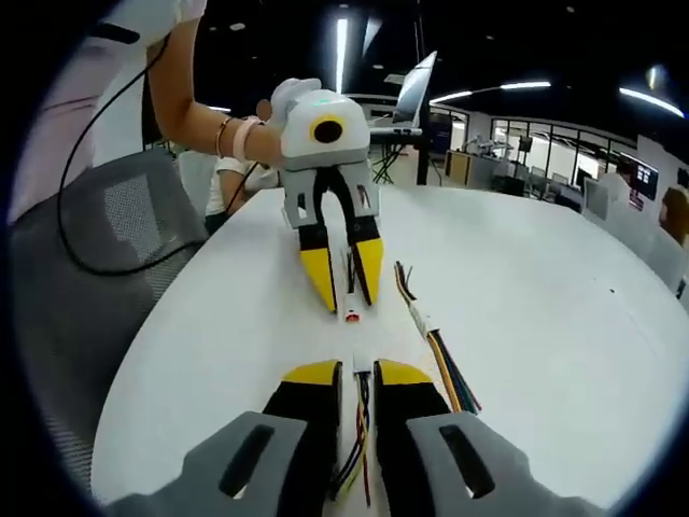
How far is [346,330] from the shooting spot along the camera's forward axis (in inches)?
6.30

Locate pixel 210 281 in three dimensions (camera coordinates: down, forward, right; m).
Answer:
(0.020, 0.205, -0.148)

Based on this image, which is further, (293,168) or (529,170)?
(529,170)

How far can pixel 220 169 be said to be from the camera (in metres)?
0.72

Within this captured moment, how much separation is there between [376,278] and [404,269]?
6.5 centimetres

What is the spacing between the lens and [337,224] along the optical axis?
32.8 cm

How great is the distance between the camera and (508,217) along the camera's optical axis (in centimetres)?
40.1

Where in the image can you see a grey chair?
[103, 231]

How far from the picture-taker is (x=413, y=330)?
15.9 centimetres

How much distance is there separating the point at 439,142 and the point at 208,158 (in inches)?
238.03

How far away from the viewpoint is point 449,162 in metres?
4.79

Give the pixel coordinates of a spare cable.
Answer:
(432, 340)

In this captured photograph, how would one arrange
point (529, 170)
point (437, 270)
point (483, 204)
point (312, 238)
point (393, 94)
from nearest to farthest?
point (312, 238) → point (437, 270) → point (483, 204) → point (529, 170) → point (393, 94)

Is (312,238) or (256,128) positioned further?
(256,128)

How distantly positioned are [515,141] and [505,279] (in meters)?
7.06

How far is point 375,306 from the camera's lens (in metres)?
0.18

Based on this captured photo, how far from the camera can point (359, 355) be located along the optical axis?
14.0 centimetres

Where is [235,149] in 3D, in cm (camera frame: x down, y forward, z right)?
(-14.9, 24.4, -15.3)

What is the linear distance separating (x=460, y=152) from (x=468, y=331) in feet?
18.24
